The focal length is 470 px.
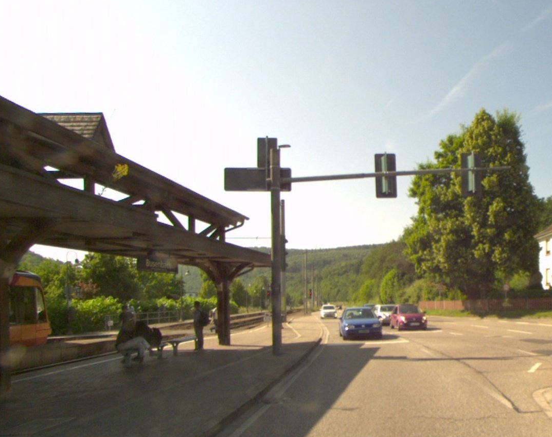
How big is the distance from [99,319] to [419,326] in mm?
23896

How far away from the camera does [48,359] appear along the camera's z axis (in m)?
19.1

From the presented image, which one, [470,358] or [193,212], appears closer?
[470,358]

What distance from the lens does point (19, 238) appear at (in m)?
10.9

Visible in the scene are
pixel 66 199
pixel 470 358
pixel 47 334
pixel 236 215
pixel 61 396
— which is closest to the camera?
pixel 66 199

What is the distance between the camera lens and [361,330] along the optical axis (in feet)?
62.3

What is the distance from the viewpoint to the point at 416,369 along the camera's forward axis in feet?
35.6

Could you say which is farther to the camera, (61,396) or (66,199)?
(61,396)

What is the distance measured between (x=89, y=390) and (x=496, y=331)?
17863 mm

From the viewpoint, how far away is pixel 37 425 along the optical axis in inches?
303

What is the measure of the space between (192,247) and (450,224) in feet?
90.1

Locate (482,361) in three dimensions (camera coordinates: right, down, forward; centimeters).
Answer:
(525, 352, 1071)

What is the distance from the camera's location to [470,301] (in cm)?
3852

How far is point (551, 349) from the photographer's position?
11971mm

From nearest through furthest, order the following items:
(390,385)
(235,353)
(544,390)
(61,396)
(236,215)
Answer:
1. (544,390)
2. (390,385)
3. (61,396)
4. (235,353)
5. (236,215)

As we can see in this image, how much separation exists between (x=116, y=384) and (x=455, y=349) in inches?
374

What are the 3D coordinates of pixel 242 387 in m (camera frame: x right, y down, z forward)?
(-0.59, 3.24, 9.18)

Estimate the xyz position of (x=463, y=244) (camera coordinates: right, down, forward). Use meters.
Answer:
(15.21, 1.70, 35.73)

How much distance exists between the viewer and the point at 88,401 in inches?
369

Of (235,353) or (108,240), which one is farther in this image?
(235,353)

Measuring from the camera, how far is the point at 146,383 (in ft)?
35.7

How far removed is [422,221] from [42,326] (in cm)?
3022

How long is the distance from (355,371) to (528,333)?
11.8 m
